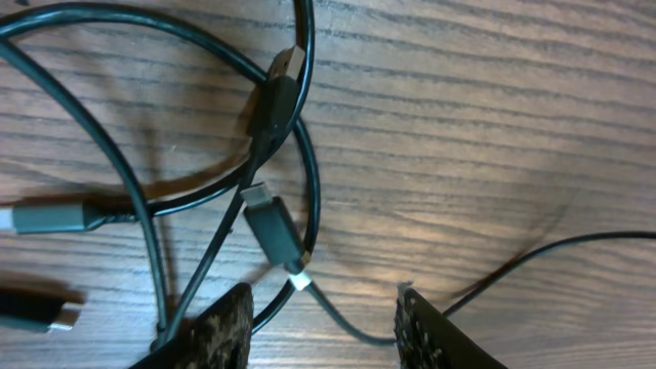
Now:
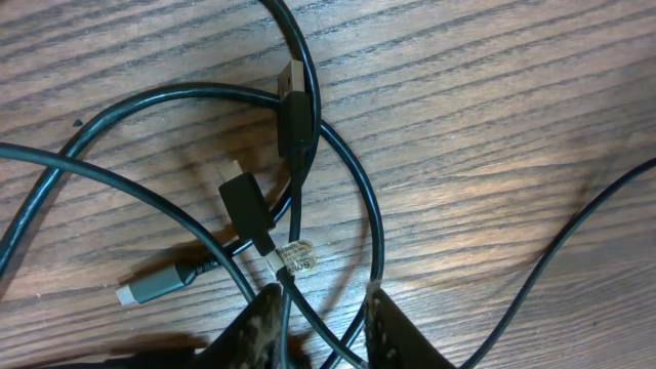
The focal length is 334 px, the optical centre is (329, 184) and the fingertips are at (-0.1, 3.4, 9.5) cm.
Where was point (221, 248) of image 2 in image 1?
[145, 204]
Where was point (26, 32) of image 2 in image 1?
out of view
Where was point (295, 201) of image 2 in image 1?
[244, 183]
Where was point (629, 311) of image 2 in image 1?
out of view
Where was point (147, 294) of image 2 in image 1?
[32, 226]
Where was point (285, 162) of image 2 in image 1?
[250, 141]
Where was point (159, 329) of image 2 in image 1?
[28, 269]
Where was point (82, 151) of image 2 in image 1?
[16, 35]
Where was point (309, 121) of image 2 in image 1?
[289, 111]
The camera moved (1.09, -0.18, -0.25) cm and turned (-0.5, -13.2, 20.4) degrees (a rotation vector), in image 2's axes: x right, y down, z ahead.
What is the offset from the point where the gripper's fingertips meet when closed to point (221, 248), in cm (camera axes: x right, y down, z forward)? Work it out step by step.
In image 1: (145, 204)
Lens distortion: small
With the camera's turn undone = (145, 204) rotated by (0.5, 13.2, -20.4) degrees = (250, 244)
Disparity in x = 250 - 221 = 29 px
Pixels from centre = 250 - 329 = -79 px
Depth = (focal length · move right - pixels from centre · move ahead) / disparity = (334 · 1.09 - (-79) · (-0.25)) / 29 = (364.06 - 19.75) / 29 = 344.31 / 29 = 11.9 cm
Right of the camera = (x - centre x) · depth / focal length = (221 - 329) · 11.9 / 334 = -3.8 cm
Down from the camera = (y - centre y) · depth / focal length = (248 - 184) · 11.9 / 334 = 2.3 cm
From the fingertips = (right, down, depth) - fingertips = (-3.8, 2.3, 11.9) - (-0.1, 3.4, 9.5) = (-3.7, -1.1, 2.4) cm
Between the fingers? no
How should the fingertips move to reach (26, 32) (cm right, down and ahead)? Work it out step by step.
In image 1: out of view, so can't triangulate
Depth ≈ 10.4 cm
Right of the camera = (x - centre x) · depth / focal length = (26 - 329) · 10.4 / 334 = -9.4 cm
Down from the camera = (y - centre y) · depth / focal length = (32 - 184) · 10.4 / 334 = -4.7 cm
From the fingertips = (right, down, depth) - fingertips = (-9.4, -4.7, 10.4) - (-0.1, 3.4, 9.5) = (-9.3, -8.1, 0.9) cm
Between the fingers? no
